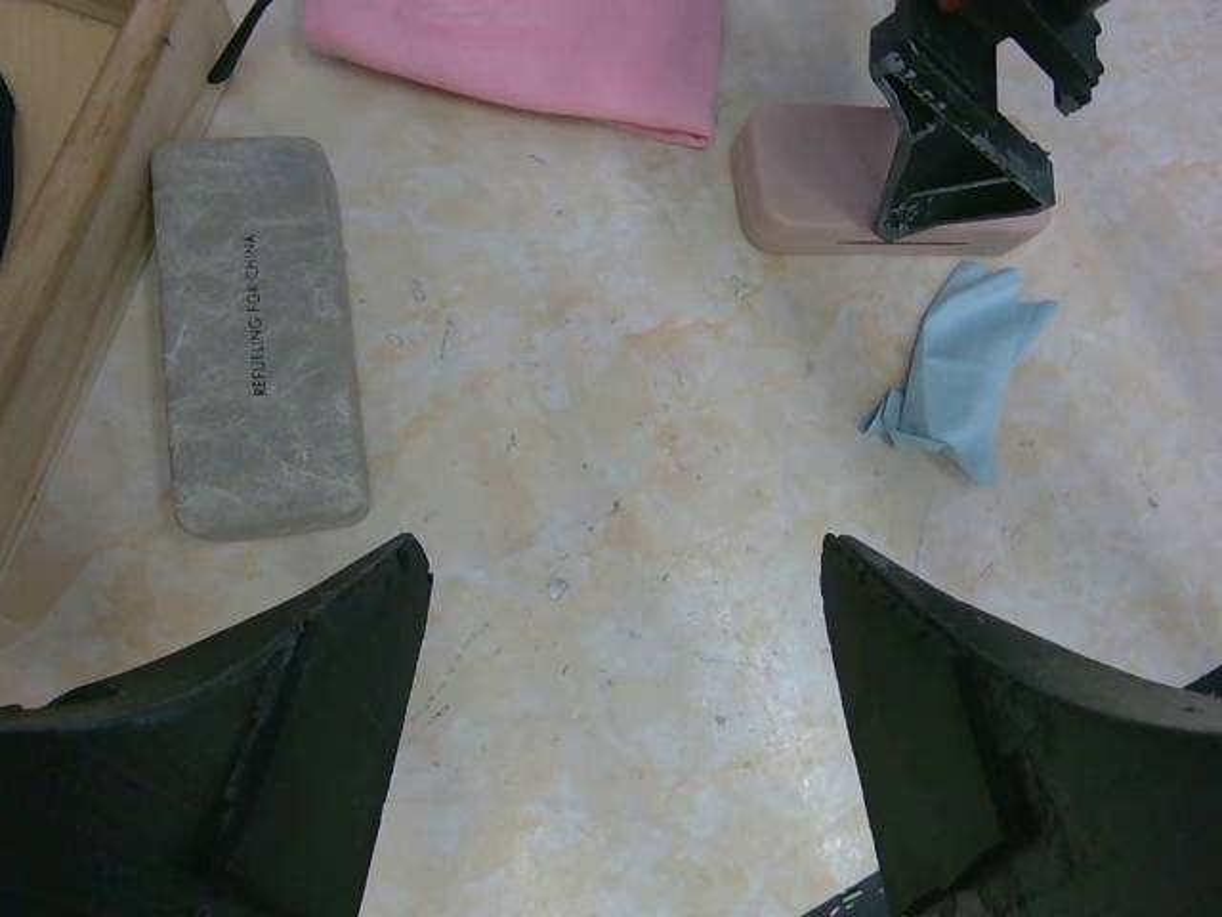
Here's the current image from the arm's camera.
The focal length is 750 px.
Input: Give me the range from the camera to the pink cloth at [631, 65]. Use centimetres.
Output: Approximately 36.1cm.
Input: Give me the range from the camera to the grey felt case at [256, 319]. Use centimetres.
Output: Approximately 28.4cm.
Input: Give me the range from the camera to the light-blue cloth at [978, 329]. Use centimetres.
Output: Approximately 38.4cm.
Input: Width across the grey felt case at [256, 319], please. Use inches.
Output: I'd estimate 2.6in.
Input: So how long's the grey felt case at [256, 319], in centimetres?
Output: close to 15.9cm
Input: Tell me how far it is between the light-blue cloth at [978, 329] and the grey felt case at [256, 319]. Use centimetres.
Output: The distance is about 34.0cm.
